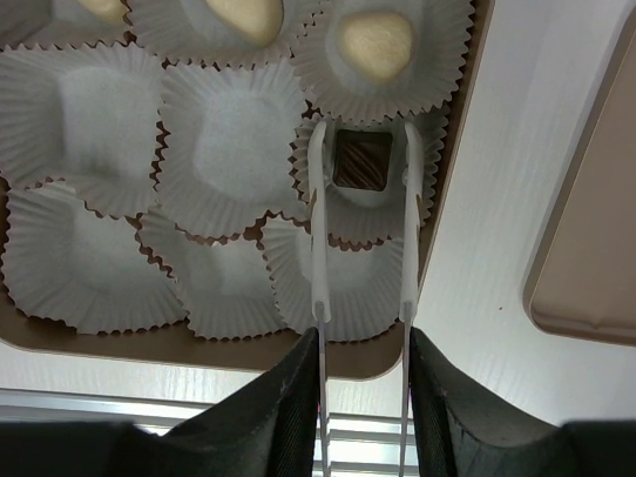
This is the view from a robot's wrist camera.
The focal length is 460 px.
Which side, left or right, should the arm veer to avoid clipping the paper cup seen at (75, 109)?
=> Right.
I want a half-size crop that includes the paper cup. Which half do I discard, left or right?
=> Right.
